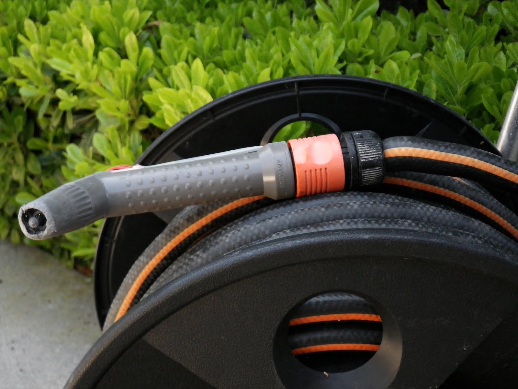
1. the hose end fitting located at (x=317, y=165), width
37 mm
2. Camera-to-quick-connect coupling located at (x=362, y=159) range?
548 mm
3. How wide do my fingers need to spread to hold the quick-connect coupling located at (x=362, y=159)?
36 mm
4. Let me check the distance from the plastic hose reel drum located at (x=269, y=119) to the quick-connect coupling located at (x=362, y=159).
139 mm
